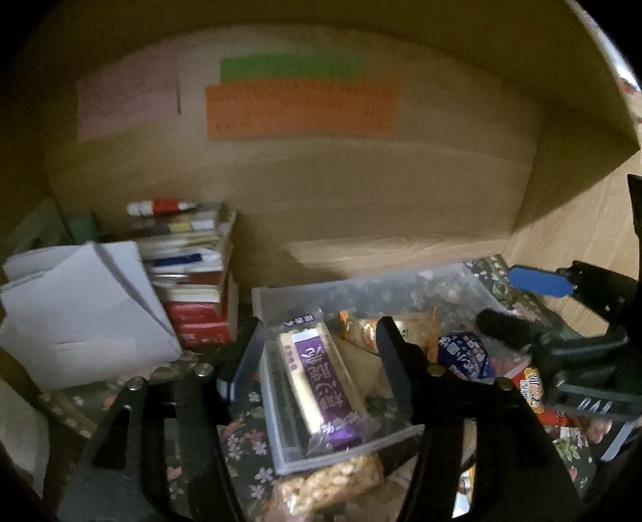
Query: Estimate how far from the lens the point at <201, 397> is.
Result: approximately 6.1 cm
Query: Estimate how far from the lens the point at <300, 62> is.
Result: approximately 18.6 cm
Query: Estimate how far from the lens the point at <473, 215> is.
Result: approximately 34.8 cm
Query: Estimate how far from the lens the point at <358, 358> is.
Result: approximately 20.7 cm
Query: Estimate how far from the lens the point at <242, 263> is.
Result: approximately 31.4 cm
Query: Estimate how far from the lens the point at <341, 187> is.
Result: approximately 28.2 cm
